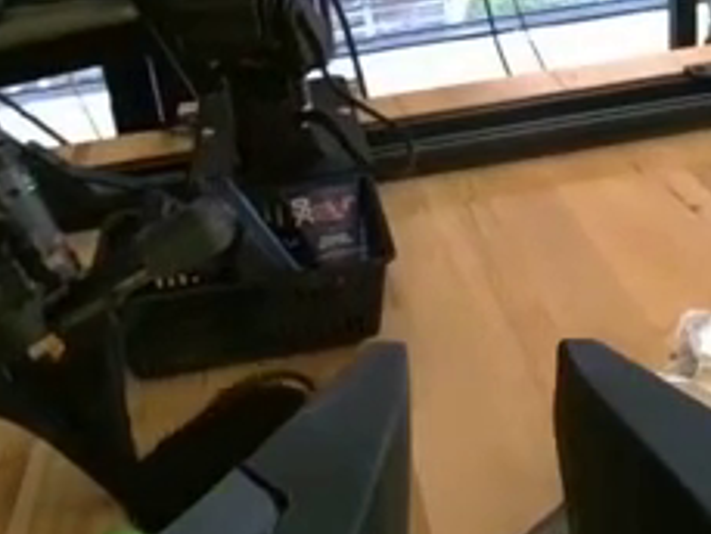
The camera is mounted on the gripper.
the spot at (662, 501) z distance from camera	7.5 centimetres
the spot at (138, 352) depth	51.3 centimetres
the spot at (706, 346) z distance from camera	35.4 centimetres
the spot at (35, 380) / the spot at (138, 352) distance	11.3 centimetres
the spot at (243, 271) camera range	53.4 centimetres
